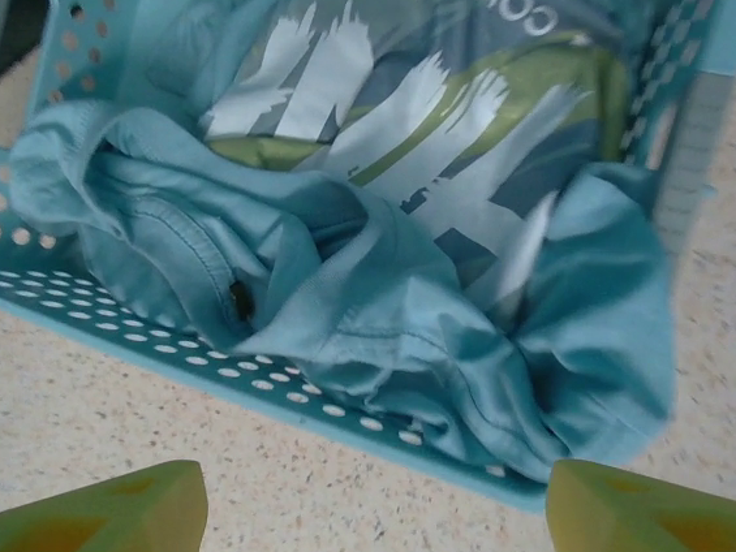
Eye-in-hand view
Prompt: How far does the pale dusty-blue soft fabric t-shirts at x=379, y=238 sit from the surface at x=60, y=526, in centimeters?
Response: 13.6 cm

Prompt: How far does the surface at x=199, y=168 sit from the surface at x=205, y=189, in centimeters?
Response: 1.3 cm

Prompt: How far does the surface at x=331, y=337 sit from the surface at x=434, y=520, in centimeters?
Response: 13.1 cm

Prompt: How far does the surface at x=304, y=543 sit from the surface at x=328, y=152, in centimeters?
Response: 19.8 cm

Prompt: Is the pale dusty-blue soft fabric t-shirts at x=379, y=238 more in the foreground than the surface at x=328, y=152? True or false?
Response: true

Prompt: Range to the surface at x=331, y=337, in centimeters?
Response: 16.9 cm

